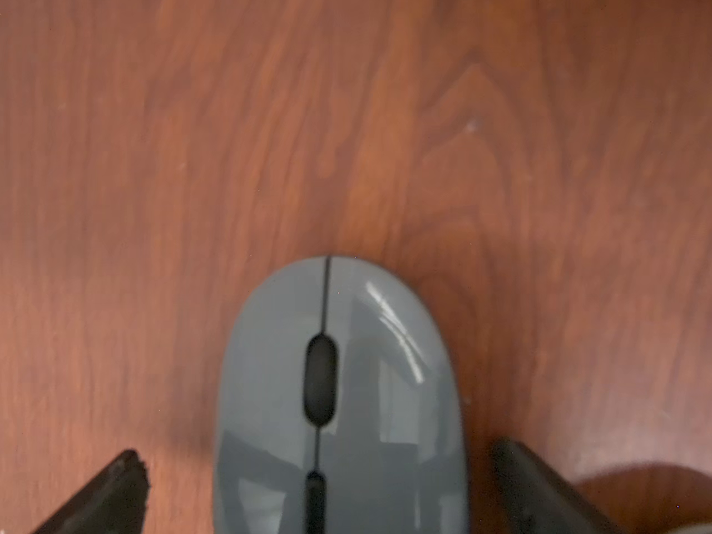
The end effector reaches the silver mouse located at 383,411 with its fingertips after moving 0.5 inches right, 0.7 inches up and 0.1 inches back.
